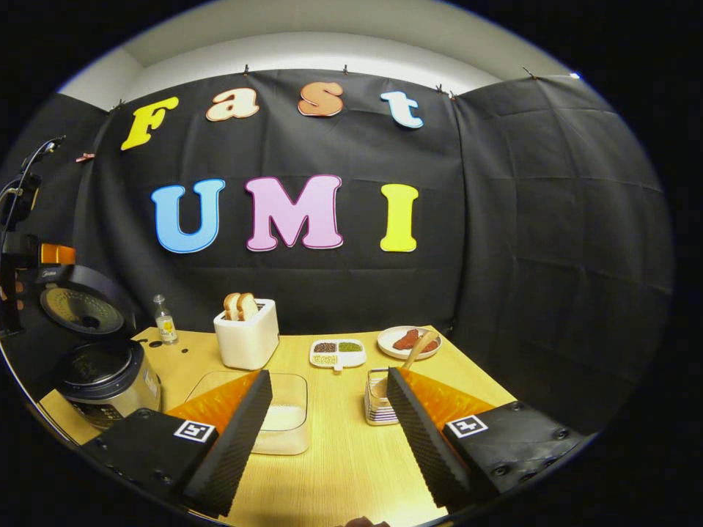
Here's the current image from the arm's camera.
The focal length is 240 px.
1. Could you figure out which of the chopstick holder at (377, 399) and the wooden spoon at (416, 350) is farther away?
Farther: the wooden spoon
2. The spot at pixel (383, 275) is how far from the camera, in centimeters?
95.9 centimeters from the camera.
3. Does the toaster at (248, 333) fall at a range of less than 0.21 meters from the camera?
no
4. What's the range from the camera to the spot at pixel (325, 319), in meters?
Its depth is about 0.909 meters.
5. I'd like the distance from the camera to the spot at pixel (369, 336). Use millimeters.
Somewhere near 764 millimeters.
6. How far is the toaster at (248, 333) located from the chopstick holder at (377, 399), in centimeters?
Roughly 35.4 centimeters.
